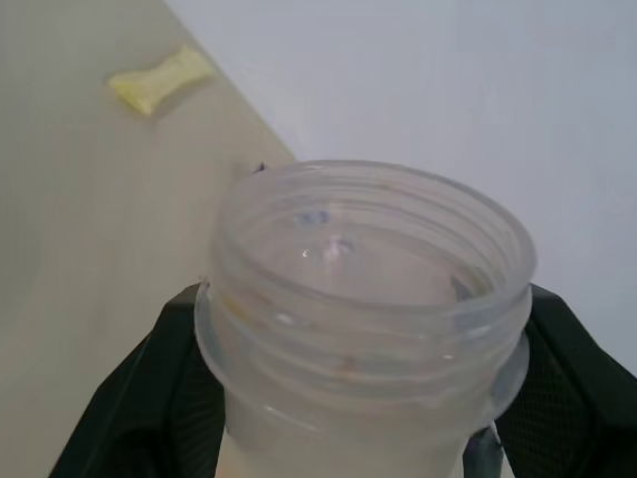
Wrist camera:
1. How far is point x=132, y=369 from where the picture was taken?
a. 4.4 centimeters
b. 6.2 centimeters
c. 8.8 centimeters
b.
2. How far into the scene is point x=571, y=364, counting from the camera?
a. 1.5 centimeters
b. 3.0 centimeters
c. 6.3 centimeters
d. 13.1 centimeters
c.
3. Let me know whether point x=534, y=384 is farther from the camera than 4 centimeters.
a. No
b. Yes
b.
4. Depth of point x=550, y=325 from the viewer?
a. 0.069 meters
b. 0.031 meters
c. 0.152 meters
a.
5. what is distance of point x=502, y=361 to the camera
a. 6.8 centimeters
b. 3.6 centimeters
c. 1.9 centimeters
a.
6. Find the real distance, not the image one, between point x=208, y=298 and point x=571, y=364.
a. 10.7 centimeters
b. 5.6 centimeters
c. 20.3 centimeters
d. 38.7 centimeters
b.
